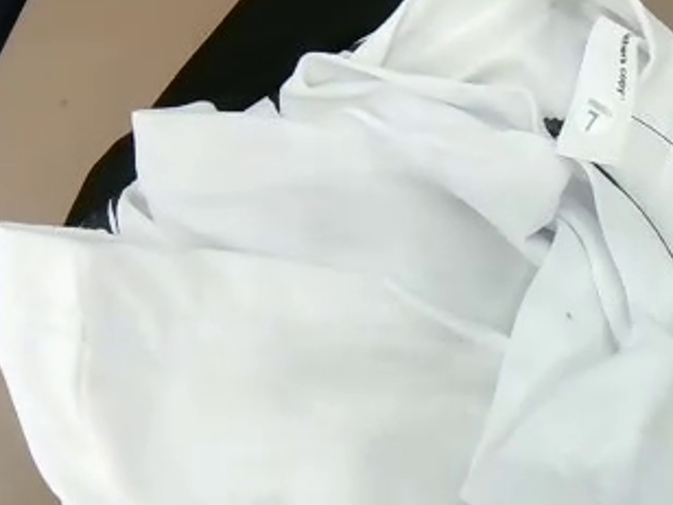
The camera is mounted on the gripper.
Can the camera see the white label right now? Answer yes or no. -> Yes.
